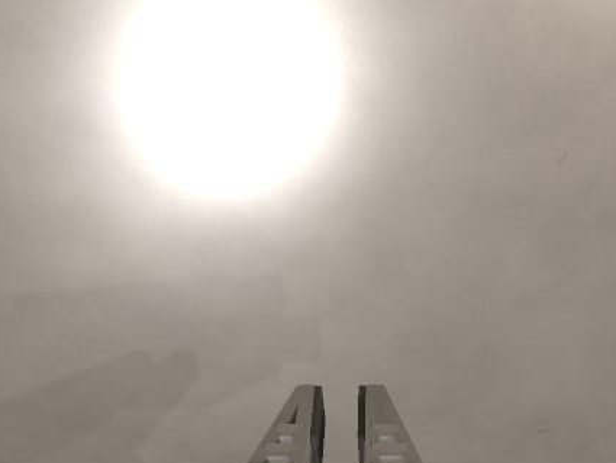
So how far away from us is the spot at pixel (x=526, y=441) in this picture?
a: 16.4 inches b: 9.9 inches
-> b
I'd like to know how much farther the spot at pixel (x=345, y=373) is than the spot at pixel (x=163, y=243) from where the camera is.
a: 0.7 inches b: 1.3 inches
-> b
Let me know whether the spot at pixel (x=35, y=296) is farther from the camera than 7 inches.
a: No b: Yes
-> b
